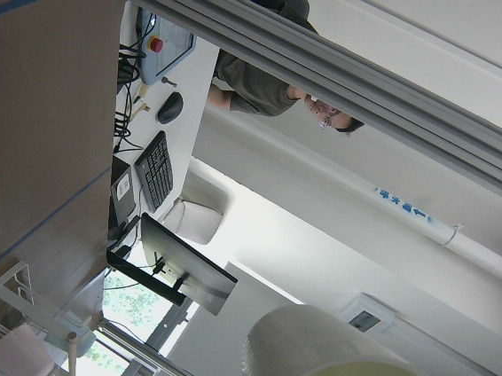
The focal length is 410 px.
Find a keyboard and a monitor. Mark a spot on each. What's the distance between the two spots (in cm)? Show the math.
Keyboard: at (153, 163), depth ≈ 133.0 cm
Monitor: at (189, 272), depth ≈ 121.3 cm
Offset across the image ≈ 35.7 cm
Depth offset = 133.0 - 121.3 = 11.7 cm
Total distance = √(offset across the image² + depth offset²) = √(35.7² + 11.7²) = 37.6 cm
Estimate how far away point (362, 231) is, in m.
2.452
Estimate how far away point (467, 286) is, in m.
2.383
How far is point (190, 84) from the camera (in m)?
1.294
